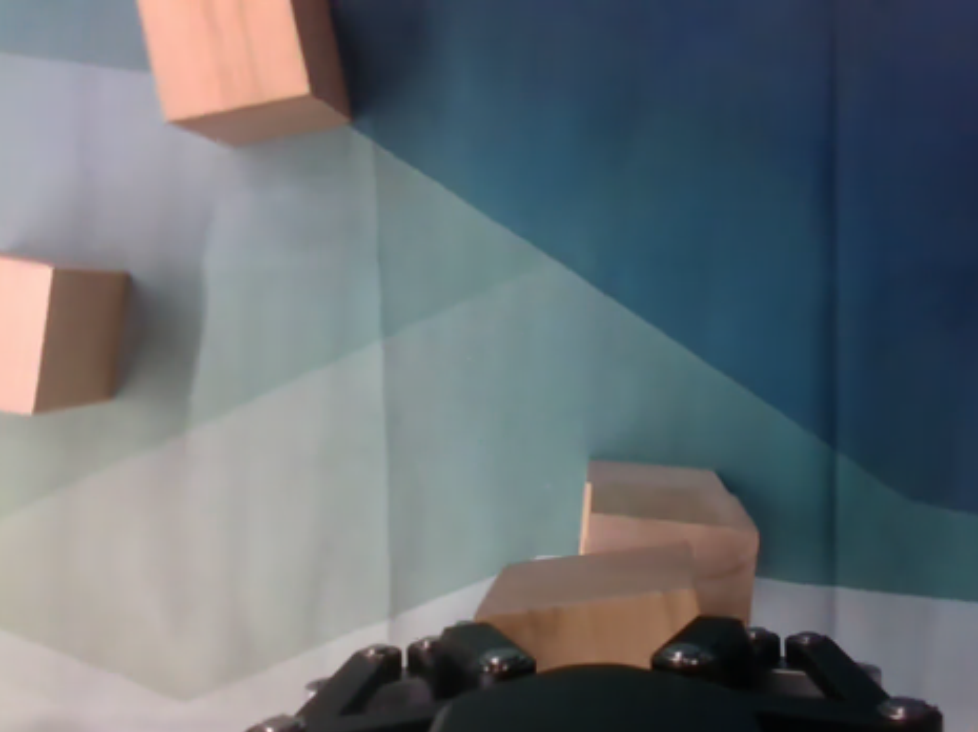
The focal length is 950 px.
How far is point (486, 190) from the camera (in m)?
0.428
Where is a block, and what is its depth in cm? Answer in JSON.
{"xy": [26, 314], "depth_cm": 37.5}
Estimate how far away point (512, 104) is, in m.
0.425
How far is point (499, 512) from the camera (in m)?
0.438
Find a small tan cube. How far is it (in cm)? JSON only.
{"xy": [657, 505], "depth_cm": 34.3}
